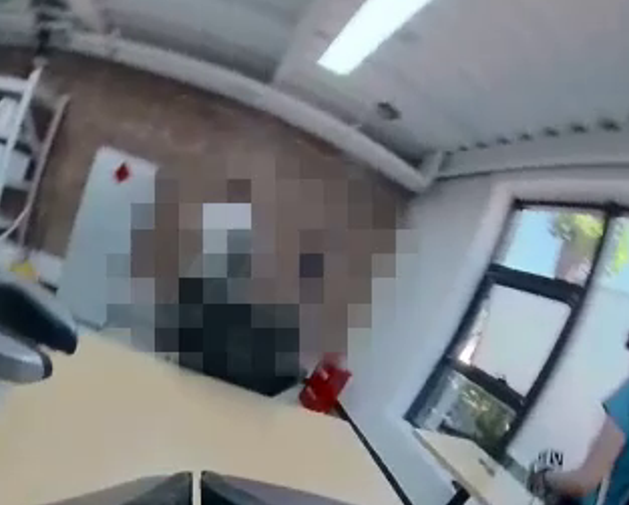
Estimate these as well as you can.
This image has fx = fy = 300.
<question>The spot at pixel [330, 65] or the spot at pixel [230, 198]: which one is farther away from the camera?</question>
<answer>The spot at pixel [230, 198]</answer>
<question>For the log: distance between the spot at pixel [99, 55] and the spot at pixel [330, 65]?</question>
<answer>7.8 feet</answer>
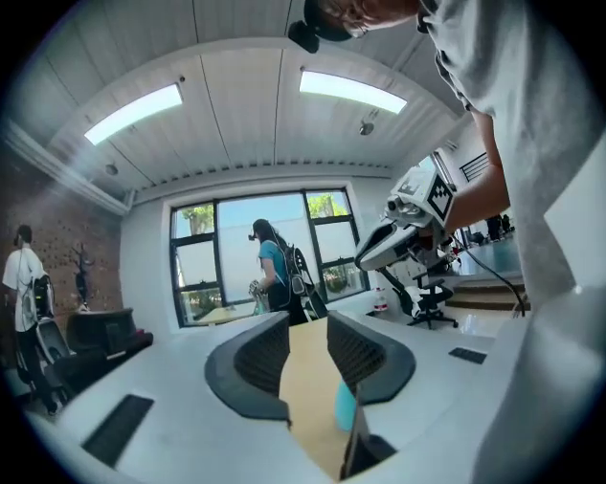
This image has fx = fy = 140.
<question>The spot at pixel [360, 147] or the spot at pixel [286, 120]: which one is farther away from the camera?</question>
<answer>The spot at pixel [360, 147]</answer>
<question>For the log: distance between the spot at pixel [412, 123] and the spot at pixel [389, 152]?</question>
<answer>2.6 feet</answer>
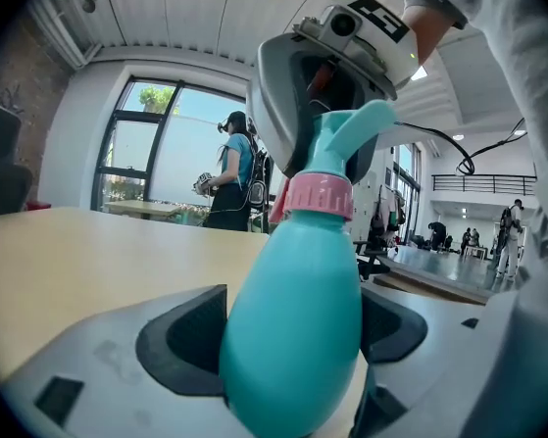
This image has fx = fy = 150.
<question>The spot at pixel [212, 161] or the spot at pixel [383, 202]: which one is farther away from the camera?</question>
<answer>The spot at pixel [383, 202]</answer>
<question>For the log: distance between the spot at pixel [368, 219] and the spot at pixel [212, 161]?</question>
<answer>9.2 feet</answer>
